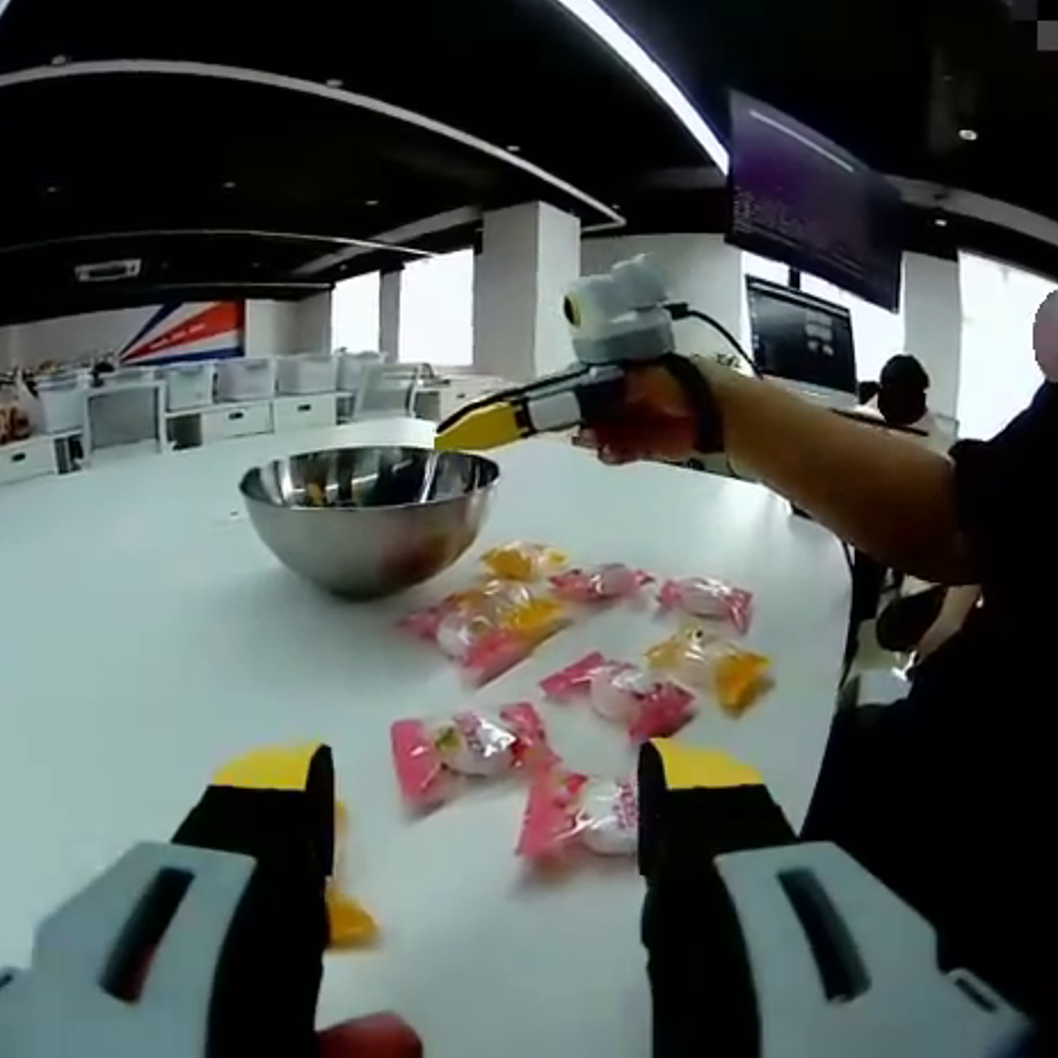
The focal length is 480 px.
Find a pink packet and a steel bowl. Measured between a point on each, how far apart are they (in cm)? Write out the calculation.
Pink packet: at (449, 750), depth ≈ 19.3 cm
Steel bowl: at (375, 519), depth ≈ 27.3 cm
Offset in the image plane ≈ 11.1 cm
Depth offset = 27.3 − 19.3 = 8.0 cm
Total distance = √(offset in the image plane² + depth offset²) = √(11.1² + 8.0²) = 13.7 cm
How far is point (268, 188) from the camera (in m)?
3.295
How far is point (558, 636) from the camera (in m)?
0.311
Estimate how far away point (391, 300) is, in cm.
570.9
